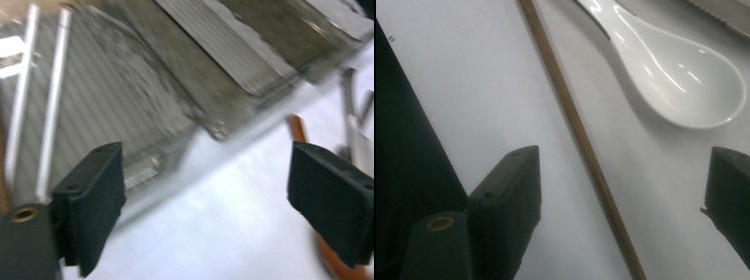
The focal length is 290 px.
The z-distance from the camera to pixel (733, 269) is 130 millimeters.
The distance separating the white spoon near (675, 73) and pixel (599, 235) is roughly 87 millimeters.
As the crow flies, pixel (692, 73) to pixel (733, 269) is 99 millimeters.
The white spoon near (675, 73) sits 133 millimeters from the camera.
